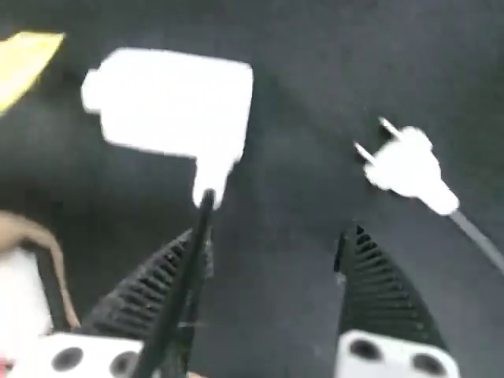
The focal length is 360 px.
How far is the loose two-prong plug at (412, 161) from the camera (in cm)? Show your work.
Actual span ≈ 2.5 cm
Endpoints: (398, 194), (425, 134)
Span in pixels = √((425 - 398)² + (194 - 134)²) = 66 px
Depth = focal length · actual span / span in pixels = 360 · 2.5 / 66 = 13.6 cm
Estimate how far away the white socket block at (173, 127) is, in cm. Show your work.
Actual span ≈ 5.2 cm
Endpoints: (100, 116), (245, 138)
Span in pixels = √((245 - 100)² + (138 - 116)²) = 147 px
Depth = focal length · actual span / span in pixels = 360 · 5.2 / 147 = 12.7 cm
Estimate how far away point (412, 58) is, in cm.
12.6
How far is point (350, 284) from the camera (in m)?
0.097
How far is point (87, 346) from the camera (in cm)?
7.7
